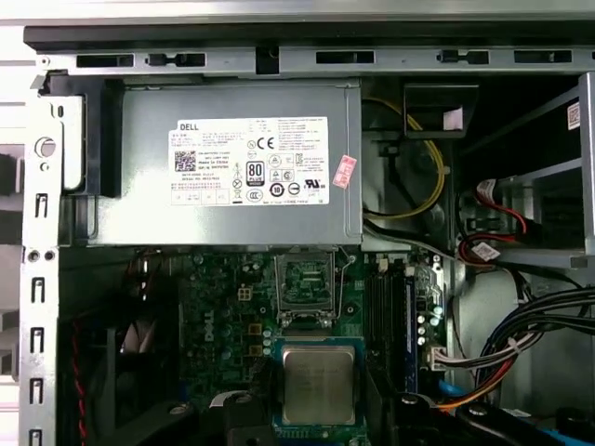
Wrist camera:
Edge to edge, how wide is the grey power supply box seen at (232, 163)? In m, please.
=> 0.079 metres
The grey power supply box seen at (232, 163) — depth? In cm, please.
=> 17.8 centimetres
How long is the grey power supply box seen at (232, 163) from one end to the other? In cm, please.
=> 11.5 centimetres
